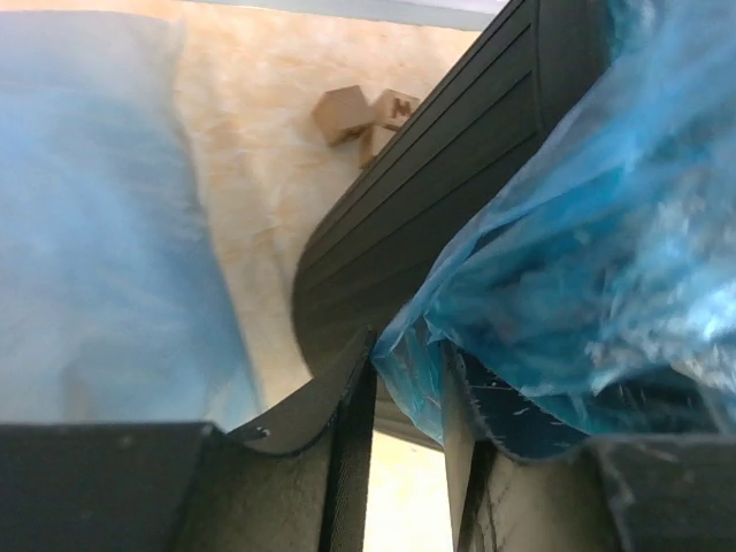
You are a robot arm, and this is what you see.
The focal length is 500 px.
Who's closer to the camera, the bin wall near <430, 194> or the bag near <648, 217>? the bag
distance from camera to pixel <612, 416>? approx. 12.1 cm
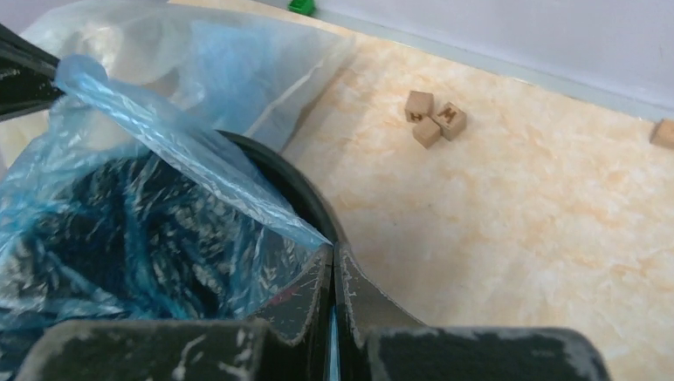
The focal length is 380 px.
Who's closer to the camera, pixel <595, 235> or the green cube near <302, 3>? pixel <595, 235>
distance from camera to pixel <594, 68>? approx. 44.3 cm
